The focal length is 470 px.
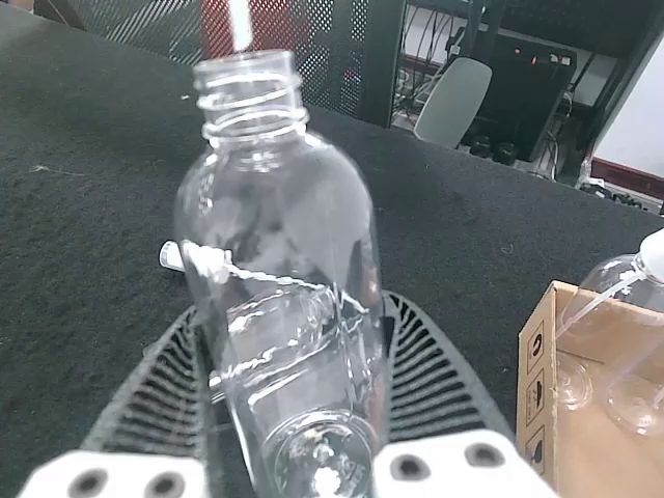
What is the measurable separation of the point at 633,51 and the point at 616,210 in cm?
170.7

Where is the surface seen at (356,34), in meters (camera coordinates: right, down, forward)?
(0.033, -0.227, 0.514)

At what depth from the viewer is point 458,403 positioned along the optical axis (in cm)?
11.2

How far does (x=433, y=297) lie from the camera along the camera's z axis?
0.319 metres

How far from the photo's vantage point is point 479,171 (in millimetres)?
422

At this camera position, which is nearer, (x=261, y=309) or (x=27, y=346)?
(x=261, y=309)

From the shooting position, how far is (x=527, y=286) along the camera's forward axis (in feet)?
1.096

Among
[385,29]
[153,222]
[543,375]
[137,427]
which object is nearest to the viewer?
[137,427]

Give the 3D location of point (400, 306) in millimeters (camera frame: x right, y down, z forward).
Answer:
(23, 19, 144)

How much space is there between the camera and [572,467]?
24.7cm

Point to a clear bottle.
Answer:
(281, 259)

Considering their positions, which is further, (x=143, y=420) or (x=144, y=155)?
(x=144, y=155)

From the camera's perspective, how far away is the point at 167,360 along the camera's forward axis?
0.418 ft

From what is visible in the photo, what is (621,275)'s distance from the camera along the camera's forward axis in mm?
245

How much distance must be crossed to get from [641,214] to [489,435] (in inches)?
15.20

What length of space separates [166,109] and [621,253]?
1.329 ft

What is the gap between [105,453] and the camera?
9.8 centimetres

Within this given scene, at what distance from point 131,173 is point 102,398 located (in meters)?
0.187
